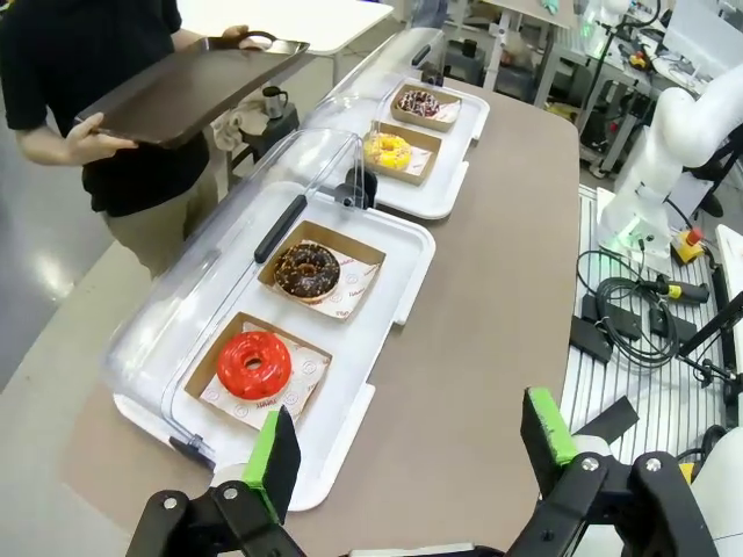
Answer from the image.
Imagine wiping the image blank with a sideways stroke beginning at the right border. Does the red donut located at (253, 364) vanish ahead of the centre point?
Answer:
No
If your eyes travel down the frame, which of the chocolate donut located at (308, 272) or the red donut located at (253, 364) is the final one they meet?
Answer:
The red donut
